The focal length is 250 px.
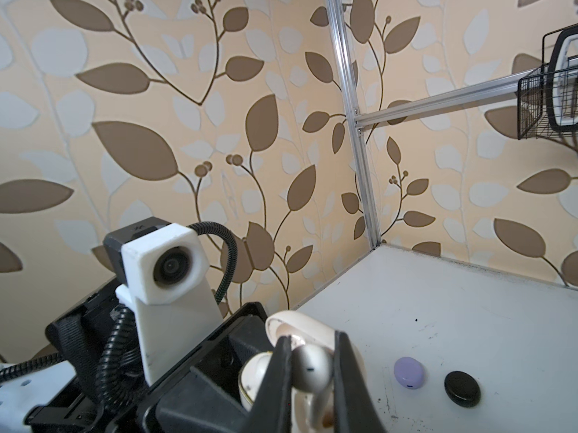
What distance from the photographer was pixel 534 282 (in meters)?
0.518

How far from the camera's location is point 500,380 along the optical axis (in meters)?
0.373

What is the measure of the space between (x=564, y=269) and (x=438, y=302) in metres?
0.275

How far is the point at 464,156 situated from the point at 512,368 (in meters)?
0.433

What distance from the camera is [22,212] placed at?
45.6 centimetres

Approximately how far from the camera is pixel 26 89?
44.0 cm

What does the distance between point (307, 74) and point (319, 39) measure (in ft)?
0.387

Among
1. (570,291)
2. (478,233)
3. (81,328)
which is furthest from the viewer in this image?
(478,233)

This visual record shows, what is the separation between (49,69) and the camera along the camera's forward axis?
45.0 centimetres

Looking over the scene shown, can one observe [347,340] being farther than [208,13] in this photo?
No

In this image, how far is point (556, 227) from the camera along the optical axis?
48.0cm

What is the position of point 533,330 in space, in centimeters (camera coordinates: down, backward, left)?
(20.0, -42.3, -45.3)

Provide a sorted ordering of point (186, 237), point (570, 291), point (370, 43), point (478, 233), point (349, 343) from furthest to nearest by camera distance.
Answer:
point (370, 43) > point (478, 233) > point (570, 291) > point (186, 237) > point (349, 343)

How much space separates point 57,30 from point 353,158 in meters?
0.747

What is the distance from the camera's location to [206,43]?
0.567m

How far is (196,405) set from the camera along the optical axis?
123 millimetres

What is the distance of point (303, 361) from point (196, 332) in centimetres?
10.9

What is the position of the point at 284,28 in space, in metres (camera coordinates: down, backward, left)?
(-0.482, -0.664, 0.010)

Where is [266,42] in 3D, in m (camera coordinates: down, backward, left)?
(-0.429, -0.642, 0.056)

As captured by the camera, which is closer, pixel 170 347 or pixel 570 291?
pixel 170 347

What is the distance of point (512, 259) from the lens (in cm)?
56.8

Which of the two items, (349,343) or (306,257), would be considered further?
(306,257)

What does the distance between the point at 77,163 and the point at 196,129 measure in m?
0.219
